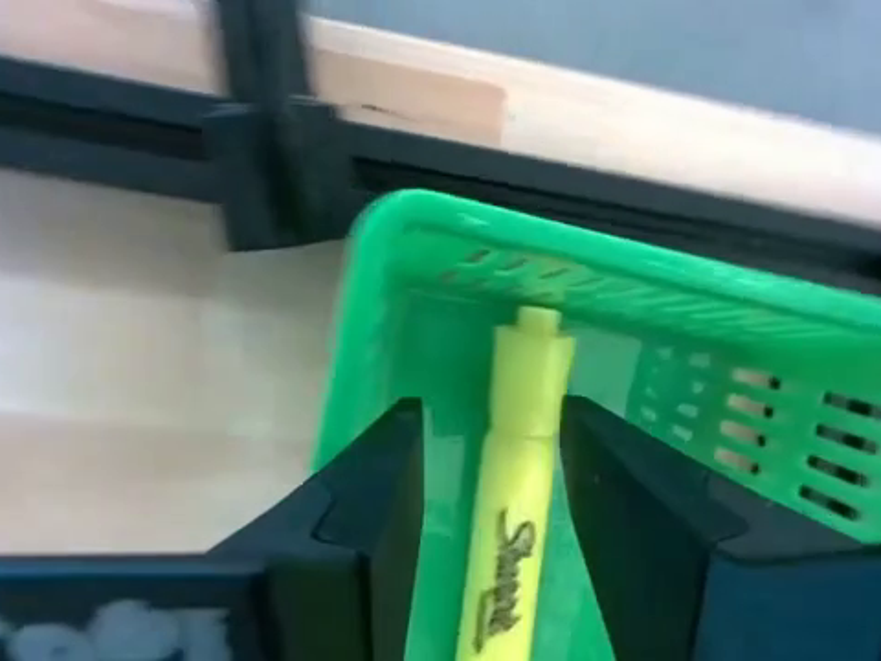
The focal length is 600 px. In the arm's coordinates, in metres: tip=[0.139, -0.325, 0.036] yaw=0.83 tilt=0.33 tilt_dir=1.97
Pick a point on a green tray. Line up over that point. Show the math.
Green tray: at (412, 314)
Spot straight below the gripper: (488, 413)
Offset right in the image ~ -0.015 m
Offset up in the image ~ 0.019 m
Image right, in the arm's axes = (cos(yaw), sin(yaw)) = (cos(0.83), sin(0.83)) = (0.675, 0.738)
Image up, in the arm's axes = (-sin(yaw), cos(yaw)) = (-0.738, 0.675)
Move = offset right * image right + offset up * image up = -0.015 * (0.675, 0.738) + 0.019 * (-0.738, 0.675) = (-0.024, 0.002) m
Goal = tip + move = (0.139, -0.325) + (-0.024, 0.002) = (0.115, -0.323) m
Length of the move = sqrt((-0.024)**2 + 0.002**2) = 0.024 m
Lined up before moving (within 0.02 m)? 0.024 >= 0.02, so no
